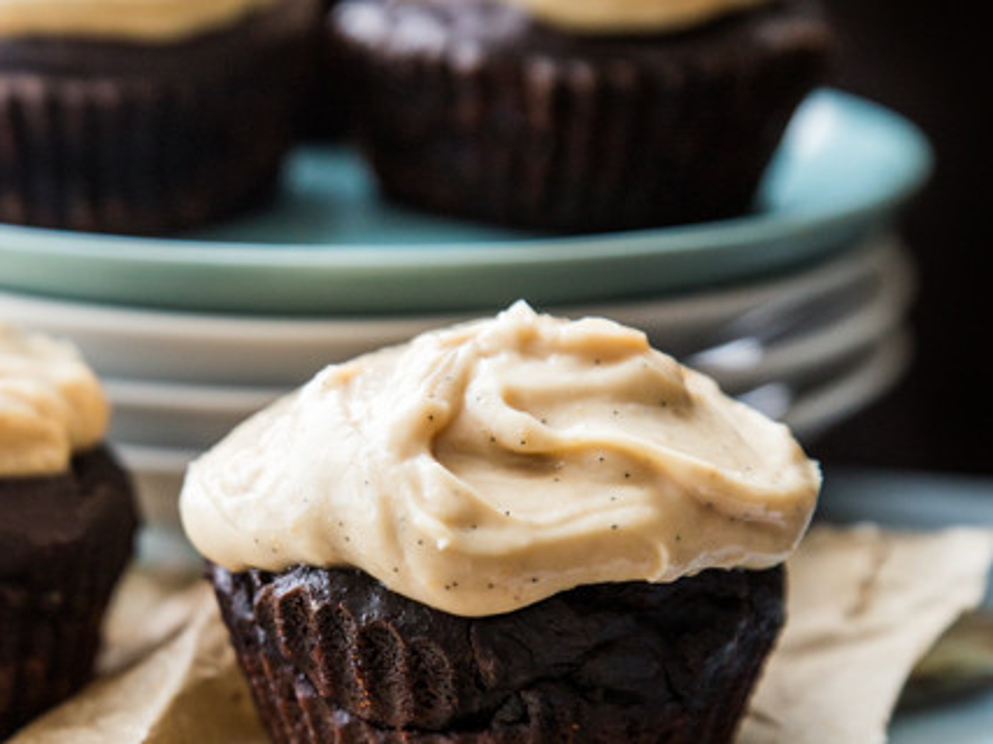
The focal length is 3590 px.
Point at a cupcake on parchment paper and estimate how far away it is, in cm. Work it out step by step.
Pixel: (503, 575)
Edge pixels: (219, 589), (796, 542)
Size in pixels = √((796 − 219)² + (589 − 542)²) = 579 px
True size ≈ 6.8 cm
Distance = focal length × true size / size in pixels = 3590 × 6.8 / 579 = 42.2 cm
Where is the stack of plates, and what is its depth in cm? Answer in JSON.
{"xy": [354, 277], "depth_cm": 49.9}
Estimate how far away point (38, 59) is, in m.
0.543
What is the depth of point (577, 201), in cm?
55.7
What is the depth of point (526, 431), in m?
0.418
